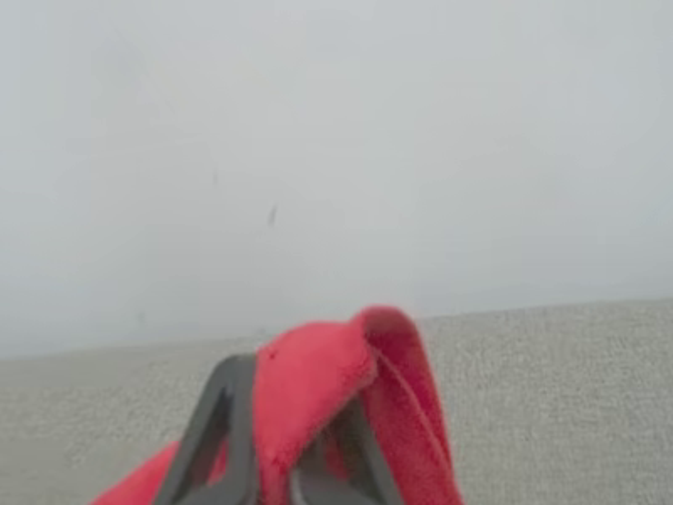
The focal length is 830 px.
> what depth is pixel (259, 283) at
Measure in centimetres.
59.7cm
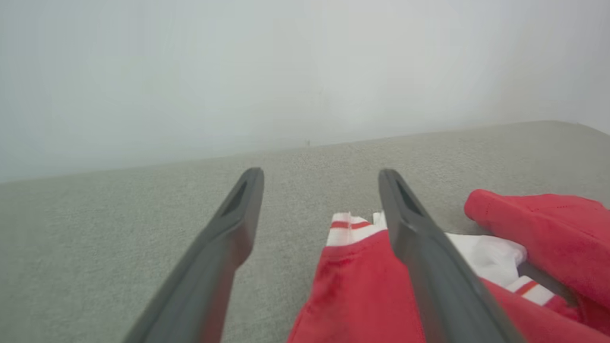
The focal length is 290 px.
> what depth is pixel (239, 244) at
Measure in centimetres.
8.2cm
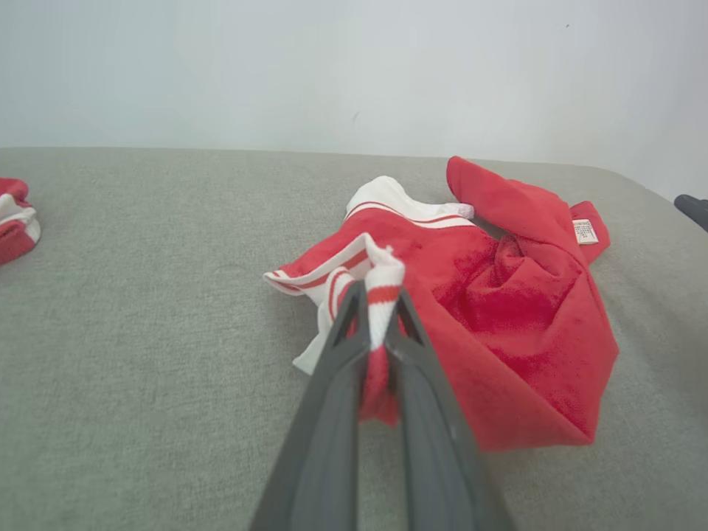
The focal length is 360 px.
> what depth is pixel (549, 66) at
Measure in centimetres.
69.5cm
